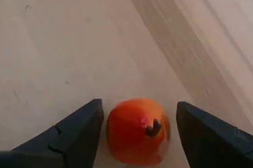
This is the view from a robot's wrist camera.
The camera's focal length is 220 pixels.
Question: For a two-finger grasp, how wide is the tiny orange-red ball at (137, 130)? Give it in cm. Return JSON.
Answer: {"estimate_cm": 2.8}

